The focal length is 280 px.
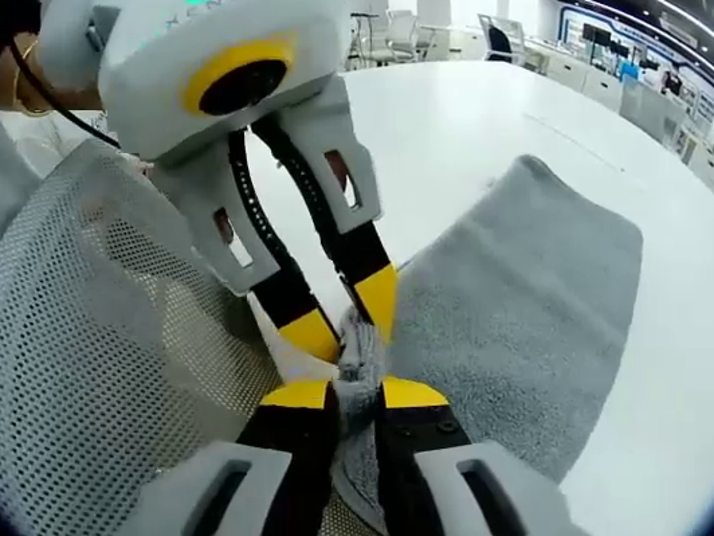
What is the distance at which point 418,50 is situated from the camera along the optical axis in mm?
2793

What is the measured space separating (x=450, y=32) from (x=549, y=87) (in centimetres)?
341.9

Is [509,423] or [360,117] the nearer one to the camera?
[509,423]

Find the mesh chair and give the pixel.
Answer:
(78,355)

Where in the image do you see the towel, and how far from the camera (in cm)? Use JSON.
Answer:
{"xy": [521, 301], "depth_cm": 17.4}

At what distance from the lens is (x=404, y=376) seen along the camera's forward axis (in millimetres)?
151

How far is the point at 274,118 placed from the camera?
9.6cm

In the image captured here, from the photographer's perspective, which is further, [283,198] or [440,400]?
[283,198]

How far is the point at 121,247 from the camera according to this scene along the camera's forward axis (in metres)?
0.140

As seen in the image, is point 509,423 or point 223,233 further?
point 509,423

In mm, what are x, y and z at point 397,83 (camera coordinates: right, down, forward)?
(98, -419, 547)

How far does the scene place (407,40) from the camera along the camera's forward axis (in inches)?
92.46

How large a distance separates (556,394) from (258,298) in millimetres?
178

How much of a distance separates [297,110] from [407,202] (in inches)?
7.45

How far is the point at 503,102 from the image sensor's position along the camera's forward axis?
0.473 metres

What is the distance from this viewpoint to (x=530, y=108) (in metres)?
0.465

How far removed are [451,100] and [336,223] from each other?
0.506m

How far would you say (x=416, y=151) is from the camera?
1.099ft

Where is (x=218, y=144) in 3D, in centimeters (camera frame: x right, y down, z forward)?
(-5.1, -4.5, 8.9)
